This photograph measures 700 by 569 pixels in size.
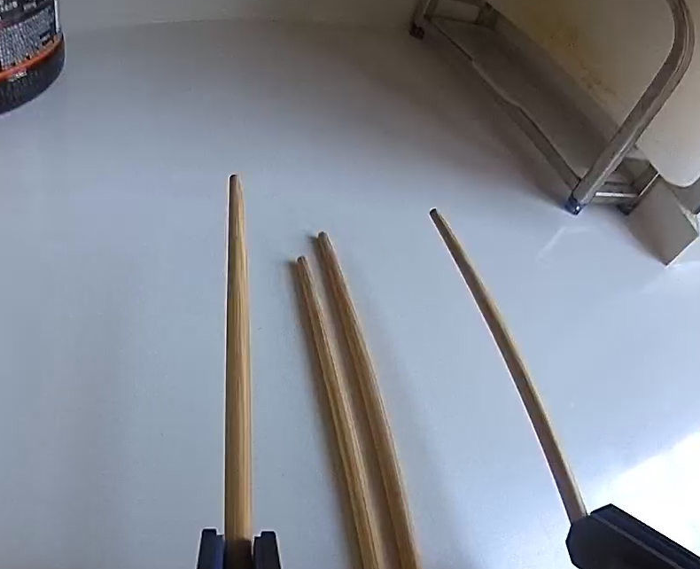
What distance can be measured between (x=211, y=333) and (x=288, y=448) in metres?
0.052

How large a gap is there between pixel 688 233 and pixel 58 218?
0.385 metres

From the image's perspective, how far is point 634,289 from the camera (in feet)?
1.039

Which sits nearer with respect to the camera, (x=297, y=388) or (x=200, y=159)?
(x=297, y=388)

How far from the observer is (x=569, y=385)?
0.804ft

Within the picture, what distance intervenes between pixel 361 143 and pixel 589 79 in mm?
157

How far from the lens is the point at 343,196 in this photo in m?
0.268

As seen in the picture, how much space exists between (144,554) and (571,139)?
0.359 metres

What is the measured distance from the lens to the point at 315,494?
0.568 feet

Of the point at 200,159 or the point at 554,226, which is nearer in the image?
the point at 200,159

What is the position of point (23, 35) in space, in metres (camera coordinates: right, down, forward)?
(-0.152, -0.137, 0.220)

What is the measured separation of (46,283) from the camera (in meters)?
0.189

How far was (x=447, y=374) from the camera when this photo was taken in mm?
222

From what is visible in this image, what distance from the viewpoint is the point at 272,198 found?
0.252 metres

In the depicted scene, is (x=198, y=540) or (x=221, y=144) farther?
(x=221, y=144)

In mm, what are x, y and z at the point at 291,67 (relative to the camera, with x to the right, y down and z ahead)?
(-32, -143, 335)

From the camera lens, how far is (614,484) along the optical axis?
0.222 m

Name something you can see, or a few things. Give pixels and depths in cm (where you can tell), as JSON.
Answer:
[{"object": "bamboo chopstick", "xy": [237, 367]}, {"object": "metal rack", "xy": [567, 39], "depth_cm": 31.3}]
